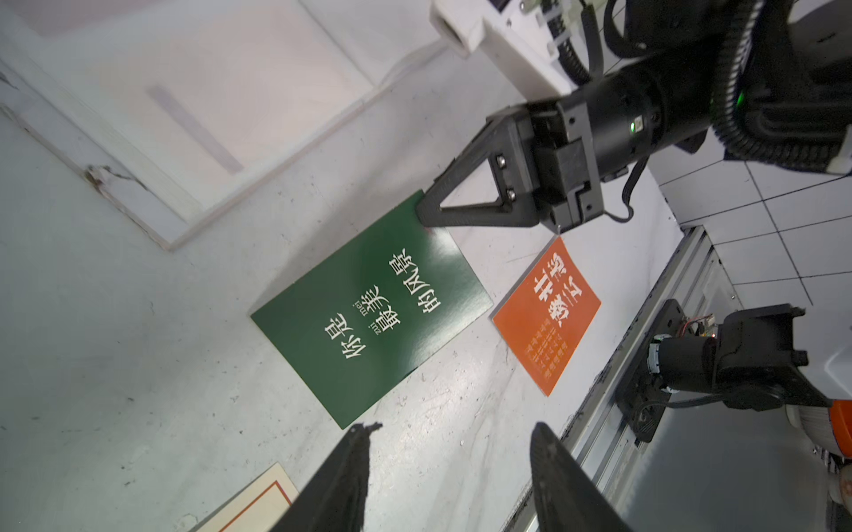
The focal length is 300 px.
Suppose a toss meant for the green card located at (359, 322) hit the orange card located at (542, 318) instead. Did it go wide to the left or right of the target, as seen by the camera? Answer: right
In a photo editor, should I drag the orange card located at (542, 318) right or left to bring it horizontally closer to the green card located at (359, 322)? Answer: left
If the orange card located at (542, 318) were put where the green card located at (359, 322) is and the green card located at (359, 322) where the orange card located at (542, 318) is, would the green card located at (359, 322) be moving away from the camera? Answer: yes
